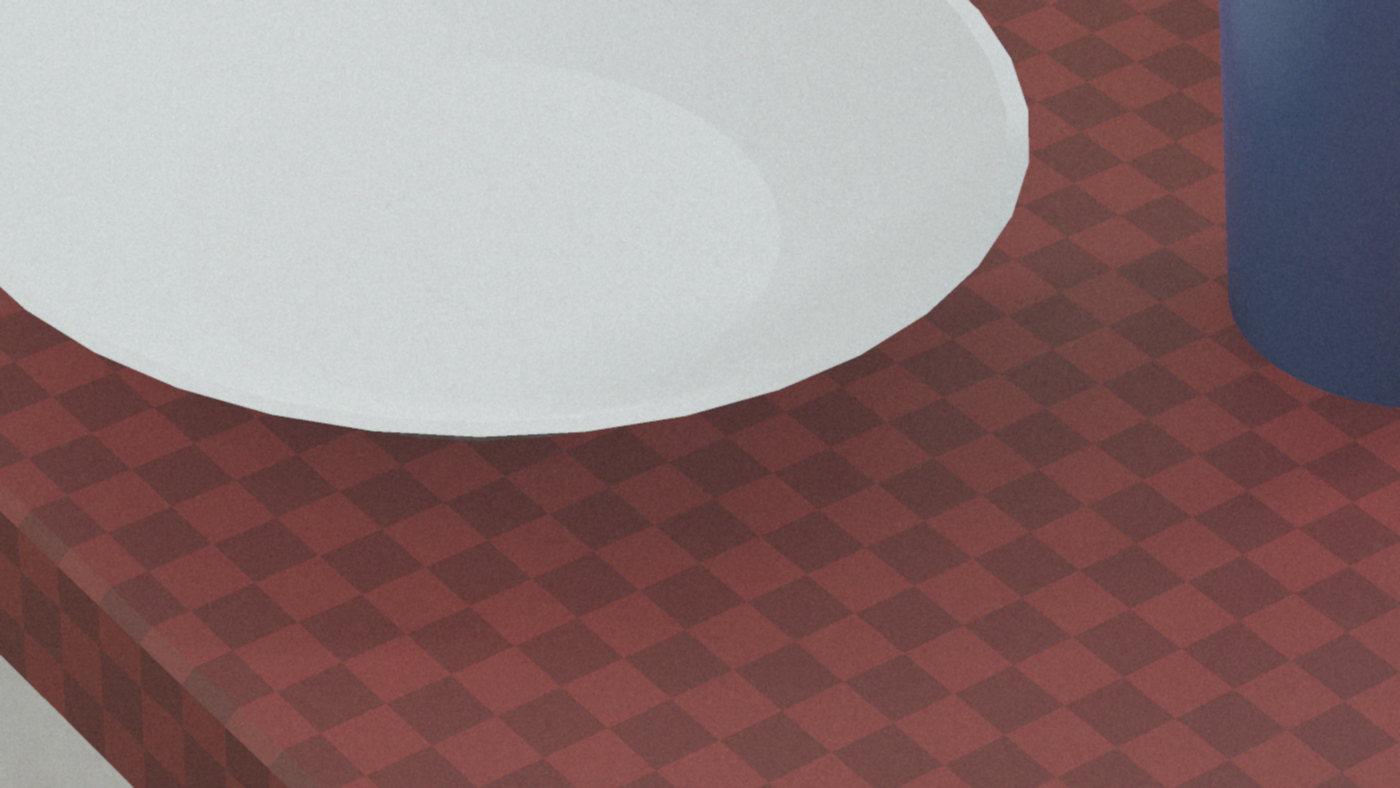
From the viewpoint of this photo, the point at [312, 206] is 696 mm away.
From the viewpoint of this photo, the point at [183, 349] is 653 mm away.
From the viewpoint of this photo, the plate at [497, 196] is 700 mm away.
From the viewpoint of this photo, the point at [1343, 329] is 666 mm away.
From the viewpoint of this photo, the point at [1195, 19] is 752 mm away.
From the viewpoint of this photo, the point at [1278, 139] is 654 mm away.
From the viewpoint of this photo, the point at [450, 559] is 638 mm away.
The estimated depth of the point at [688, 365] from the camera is 665 mm.
